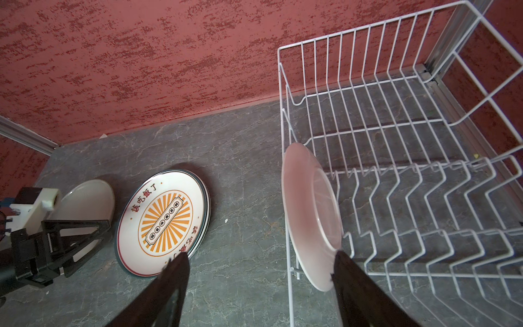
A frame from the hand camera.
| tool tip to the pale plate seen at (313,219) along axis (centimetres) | 9 |
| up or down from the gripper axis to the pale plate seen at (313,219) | down |
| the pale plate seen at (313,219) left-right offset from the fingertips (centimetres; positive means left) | -6 |
